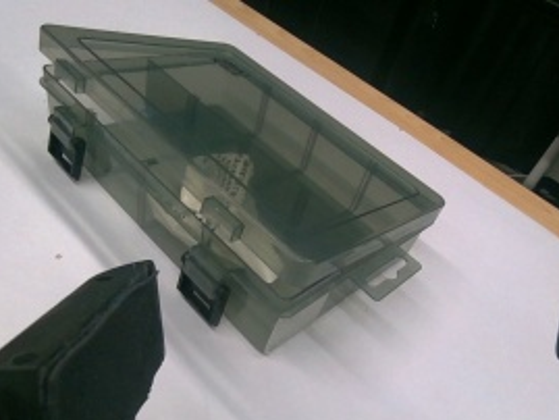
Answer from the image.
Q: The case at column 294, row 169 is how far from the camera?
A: The camera sees the case at column 294, row 169 at a depth of 31.9 centimeters.
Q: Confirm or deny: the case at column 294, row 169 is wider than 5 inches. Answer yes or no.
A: yes
